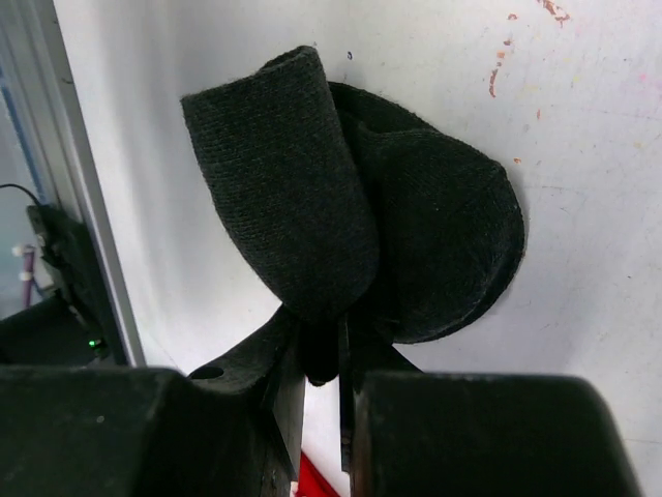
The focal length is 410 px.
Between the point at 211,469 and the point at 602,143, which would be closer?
the point at 211,469

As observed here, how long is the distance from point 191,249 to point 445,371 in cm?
14.2

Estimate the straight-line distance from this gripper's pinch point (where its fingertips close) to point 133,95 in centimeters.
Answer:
13.3

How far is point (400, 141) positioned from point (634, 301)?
0.07 metres

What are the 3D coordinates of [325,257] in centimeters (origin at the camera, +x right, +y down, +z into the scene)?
(-0.4, 0.3, 10.8)

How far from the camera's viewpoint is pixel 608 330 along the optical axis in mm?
113

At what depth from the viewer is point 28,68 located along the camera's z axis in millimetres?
228

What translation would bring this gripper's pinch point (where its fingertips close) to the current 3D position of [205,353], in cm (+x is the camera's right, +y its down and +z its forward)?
(-8.0, 5.0, 10.9)

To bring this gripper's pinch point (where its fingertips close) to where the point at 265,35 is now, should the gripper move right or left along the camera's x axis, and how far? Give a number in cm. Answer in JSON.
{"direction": "left", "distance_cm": 1.9}

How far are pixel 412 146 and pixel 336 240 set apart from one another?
32 millimetres

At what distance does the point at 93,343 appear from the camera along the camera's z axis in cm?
32.0

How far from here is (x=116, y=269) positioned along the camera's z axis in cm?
28.7

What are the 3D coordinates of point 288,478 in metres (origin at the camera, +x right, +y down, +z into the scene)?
(-0.011, 0.048, 0.083)

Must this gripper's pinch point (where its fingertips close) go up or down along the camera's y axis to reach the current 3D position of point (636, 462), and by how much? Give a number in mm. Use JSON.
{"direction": "down", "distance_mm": 48}

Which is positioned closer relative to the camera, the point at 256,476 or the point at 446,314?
the point at 256,476

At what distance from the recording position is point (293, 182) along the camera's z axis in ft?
0.33

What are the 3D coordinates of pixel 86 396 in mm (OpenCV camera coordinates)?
(-20, 12, 32)

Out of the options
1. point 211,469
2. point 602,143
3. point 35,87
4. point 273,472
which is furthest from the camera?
point 35,87

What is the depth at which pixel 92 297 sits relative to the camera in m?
0.30

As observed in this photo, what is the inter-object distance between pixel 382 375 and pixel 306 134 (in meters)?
0.07

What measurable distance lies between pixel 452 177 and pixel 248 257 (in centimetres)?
5.8

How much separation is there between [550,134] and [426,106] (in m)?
0.03

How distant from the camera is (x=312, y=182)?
0.330 feet

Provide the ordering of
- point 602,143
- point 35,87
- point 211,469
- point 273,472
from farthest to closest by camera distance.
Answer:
point 35,87 → point 602,143 → point 273,472 → point 211,469

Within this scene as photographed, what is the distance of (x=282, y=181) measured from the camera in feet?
0.33

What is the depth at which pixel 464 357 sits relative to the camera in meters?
0.14

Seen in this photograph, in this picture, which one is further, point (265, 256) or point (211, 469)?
point (265, 256)
